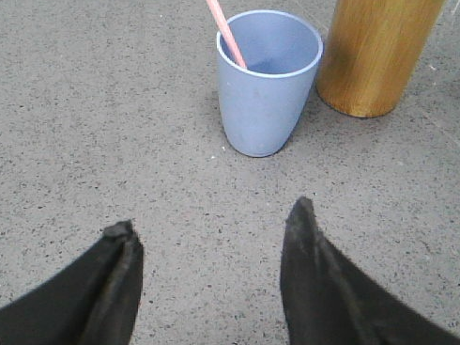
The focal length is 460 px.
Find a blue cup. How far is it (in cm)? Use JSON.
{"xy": [262, 96], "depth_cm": 32.6}
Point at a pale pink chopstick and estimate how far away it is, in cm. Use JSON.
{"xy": [233, 47], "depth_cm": 34.5}
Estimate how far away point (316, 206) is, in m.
0.372
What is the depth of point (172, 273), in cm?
33.3
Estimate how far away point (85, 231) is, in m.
0.353
